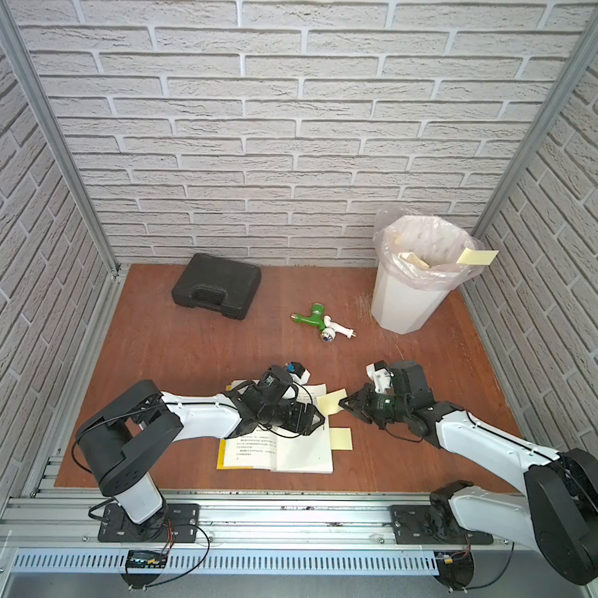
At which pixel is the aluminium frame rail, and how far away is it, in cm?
(231, 522), 76.8 cm
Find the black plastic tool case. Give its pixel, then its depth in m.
(228, 287), 1.089 m
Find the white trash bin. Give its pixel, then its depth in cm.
(404, 308), 95.5 cm
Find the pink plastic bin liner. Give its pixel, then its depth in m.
(412, 258), 0.843 m
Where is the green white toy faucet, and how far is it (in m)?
(329, 328), 1.044 m
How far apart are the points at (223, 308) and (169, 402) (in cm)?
57.0
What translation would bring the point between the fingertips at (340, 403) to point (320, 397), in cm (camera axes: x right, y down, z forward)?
-4.5, -0.7, 2.8
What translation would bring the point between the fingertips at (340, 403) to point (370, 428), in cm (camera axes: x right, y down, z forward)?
7.7, 6.6, 1.6
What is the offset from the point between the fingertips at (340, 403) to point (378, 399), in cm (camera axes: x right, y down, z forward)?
6.3, -3.6, -9.5
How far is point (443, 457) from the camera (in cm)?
84.8
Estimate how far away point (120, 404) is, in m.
0.493
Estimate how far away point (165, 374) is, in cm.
98.0
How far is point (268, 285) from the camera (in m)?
1.198
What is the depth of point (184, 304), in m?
1.107
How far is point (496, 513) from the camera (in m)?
0.550
